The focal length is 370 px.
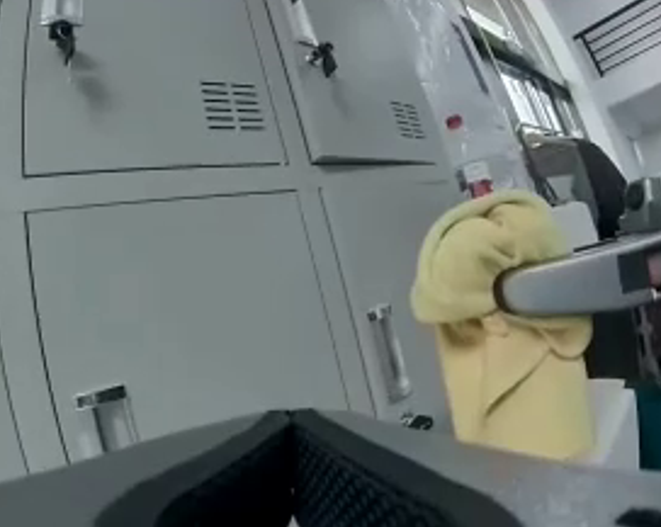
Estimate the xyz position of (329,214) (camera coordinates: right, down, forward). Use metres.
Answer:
(-0.001, -0.055, 0.412)

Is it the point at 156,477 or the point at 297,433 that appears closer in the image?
the point at 156,477

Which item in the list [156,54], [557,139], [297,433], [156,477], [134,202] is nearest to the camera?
[156,477]

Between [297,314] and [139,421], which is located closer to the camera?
[139,421]

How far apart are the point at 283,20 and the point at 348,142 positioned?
0.638 feet

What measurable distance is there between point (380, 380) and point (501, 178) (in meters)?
0.622

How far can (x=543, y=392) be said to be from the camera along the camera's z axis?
0.619 feet

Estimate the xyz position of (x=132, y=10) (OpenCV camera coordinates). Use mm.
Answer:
(-212, -277, 311)

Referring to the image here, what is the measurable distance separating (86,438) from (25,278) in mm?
132

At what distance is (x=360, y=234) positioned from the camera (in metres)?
0.435

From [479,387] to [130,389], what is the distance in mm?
249

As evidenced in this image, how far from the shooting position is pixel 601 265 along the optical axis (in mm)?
167

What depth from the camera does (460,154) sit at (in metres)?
0.686

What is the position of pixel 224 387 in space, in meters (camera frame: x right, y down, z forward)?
(-0.090, 0.110, 0.306)

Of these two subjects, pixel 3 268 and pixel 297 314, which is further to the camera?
pixel 297 314

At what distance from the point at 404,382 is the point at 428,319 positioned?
248 millimetres

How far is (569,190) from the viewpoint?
1788 millimetres

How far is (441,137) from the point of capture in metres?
0.592

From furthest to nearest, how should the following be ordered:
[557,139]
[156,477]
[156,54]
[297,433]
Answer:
[557,139]
[156,54]
[297,433]
[156,477]

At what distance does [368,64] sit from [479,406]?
0.498 meters

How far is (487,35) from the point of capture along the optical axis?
2738 millimetres

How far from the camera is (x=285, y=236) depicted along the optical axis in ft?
1.221

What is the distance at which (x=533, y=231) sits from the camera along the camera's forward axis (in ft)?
0.642
